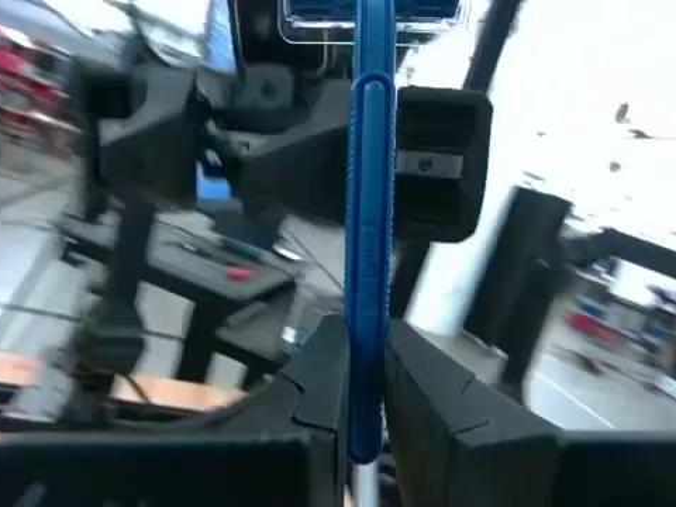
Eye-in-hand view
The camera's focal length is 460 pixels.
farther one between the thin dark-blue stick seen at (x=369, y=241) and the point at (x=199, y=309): The point at (x=199, y=309)
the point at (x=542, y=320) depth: 77.9 cm
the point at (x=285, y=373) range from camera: 7.5 cm
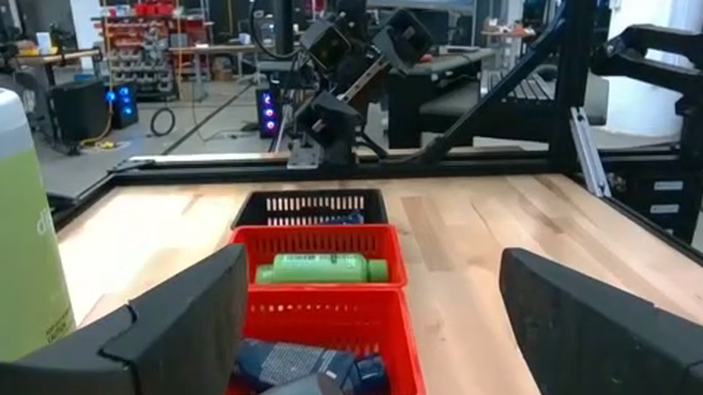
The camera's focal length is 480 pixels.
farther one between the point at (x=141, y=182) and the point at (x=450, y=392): The point at (x=141, y=182)
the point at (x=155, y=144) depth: 305.2 cm
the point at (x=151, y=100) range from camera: 369.6 cm
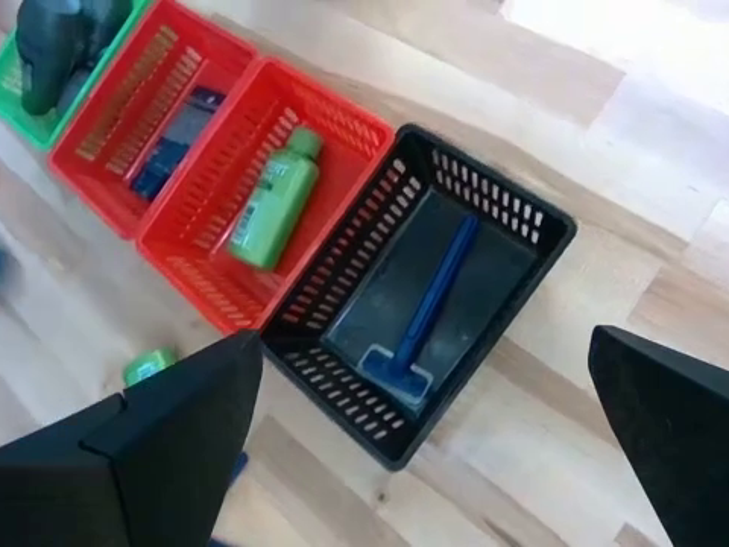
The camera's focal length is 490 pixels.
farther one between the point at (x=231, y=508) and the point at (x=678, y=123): The point at (x=231, y=508)
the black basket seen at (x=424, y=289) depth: 30.8 cm
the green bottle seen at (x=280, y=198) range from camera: 33.0 cm
